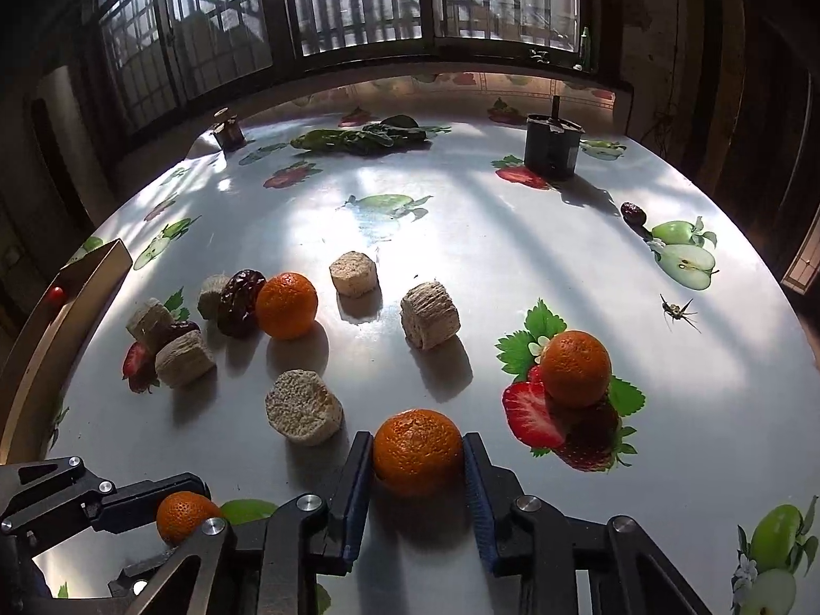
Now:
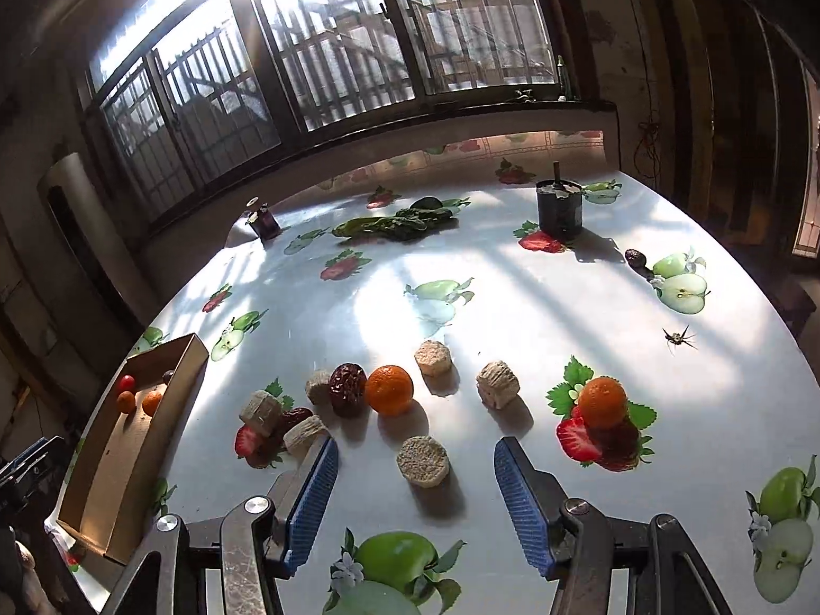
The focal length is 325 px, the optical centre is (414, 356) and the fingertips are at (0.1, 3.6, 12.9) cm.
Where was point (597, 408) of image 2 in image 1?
[567, 372]
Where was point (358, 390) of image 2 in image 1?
[252, 303]
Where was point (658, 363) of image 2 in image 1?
[649, 335]
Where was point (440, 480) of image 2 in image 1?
[321, 439]
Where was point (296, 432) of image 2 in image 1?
[168, 349]
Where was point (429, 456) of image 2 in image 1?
[308, 401]
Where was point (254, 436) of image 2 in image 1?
[142, 354]
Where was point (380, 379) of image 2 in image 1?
[273, 288]
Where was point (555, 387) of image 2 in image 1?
[510, 335]
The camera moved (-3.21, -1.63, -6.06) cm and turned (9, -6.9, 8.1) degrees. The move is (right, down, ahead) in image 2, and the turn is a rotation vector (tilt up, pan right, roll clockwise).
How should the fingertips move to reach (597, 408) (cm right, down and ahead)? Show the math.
Match in image 1: (567, 372)
Lens distortion: too large to triangulate
Depth by eye ~ 17.3 cm
Right of the camera ~ 11.1 cm
Down from the camera ~ 3.1 cm
From the fingertips = (right, down, depth) - fingertips = (11.1, 3.1, 17.3) - (0.1, 3.6, 12.9) = (11.0, -0.5, 4.4) cm
If I closed now, would that point be between the fingertips? no
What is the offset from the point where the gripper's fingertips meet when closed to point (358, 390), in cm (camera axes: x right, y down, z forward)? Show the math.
Match in image 1: (252, 303)
Lens distortion: too large to triangulate
Depth by eye ~ 24.5 cm
Right of the camera = (x - centre x) * depth / focal length = (358 - 414) * 24.5 / 325 = -4.2 cm
Down from the camera = (y - centre y) * depth / focal length = (390 - 356) * 24.5 / 325 = 2.6 cm
From the fingertips = (right, down, depth) - fingertips = (-4.2, 2.6, 24.5) - (0.1, 3.6, 12.9) = (-4.3, -1.0, 11.6) cm
If I closed now, would that point be between the fingertips? no
